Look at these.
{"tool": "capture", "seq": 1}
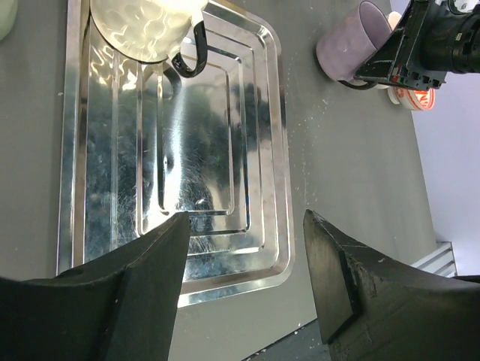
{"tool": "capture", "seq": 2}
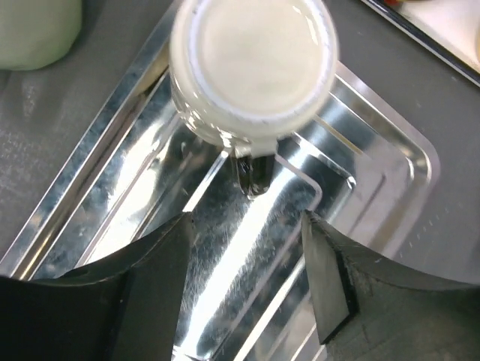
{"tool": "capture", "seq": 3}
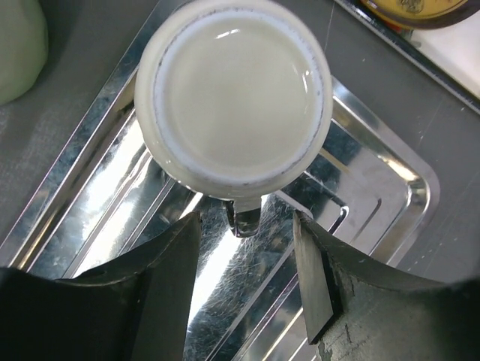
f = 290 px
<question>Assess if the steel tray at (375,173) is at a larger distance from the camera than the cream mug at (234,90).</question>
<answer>Yes.</answer>
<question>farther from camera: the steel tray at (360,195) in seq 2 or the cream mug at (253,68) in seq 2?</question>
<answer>The steel tray.</answer>
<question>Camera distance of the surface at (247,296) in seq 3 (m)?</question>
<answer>About 0.237 meters.</answer>
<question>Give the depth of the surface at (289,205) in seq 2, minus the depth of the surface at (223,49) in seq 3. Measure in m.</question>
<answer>0.130 meters.</answer>
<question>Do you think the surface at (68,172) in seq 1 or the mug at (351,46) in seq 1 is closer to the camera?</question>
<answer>The surface at (68,172) in seq 1.</answer>
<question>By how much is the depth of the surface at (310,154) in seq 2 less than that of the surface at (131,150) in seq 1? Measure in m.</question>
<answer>0.038 meters.</answer>
